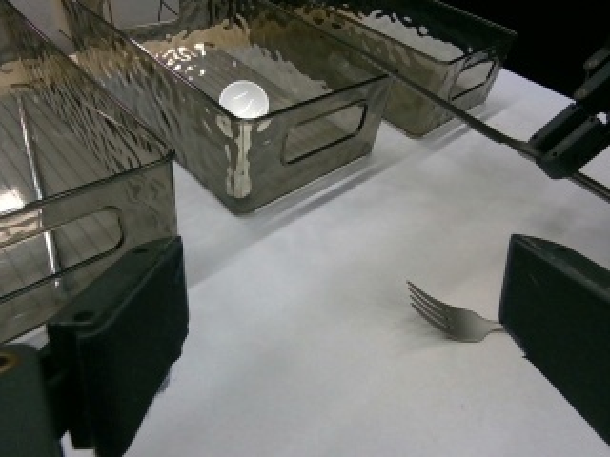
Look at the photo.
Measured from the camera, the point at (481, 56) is 15.1 inches away.
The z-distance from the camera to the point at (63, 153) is 12.2 inches.
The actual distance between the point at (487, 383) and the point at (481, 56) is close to 11.9 inches.
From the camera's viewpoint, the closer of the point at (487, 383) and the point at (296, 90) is the point at (487, 383).
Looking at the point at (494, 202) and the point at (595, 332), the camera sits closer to the point at (595, 332).
